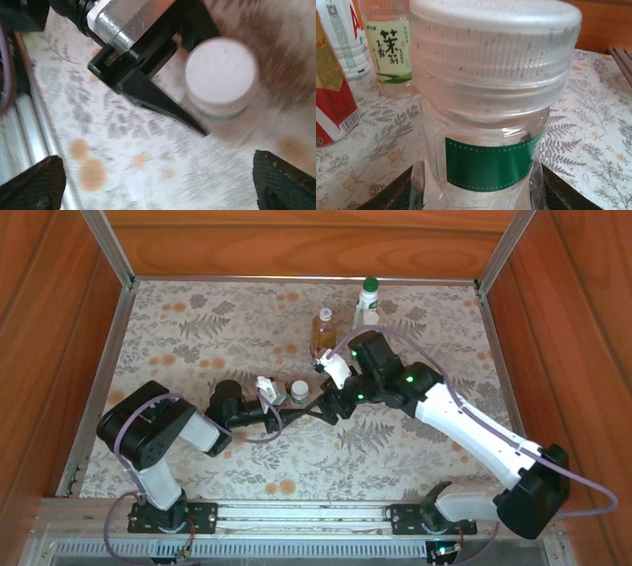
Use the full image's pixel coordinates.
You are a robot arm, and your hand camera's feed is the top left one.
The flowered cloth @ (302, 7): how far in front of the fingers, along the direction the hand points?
Around 24.2 centimeters forward.
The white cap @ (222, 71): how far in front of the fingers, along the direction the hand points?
Around 4.2 centimeters forward.
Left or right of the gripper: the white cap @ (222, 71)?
The answer is right.
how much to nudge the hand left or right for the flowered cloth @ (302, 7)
Roughly 18.4 centimeters to the right.
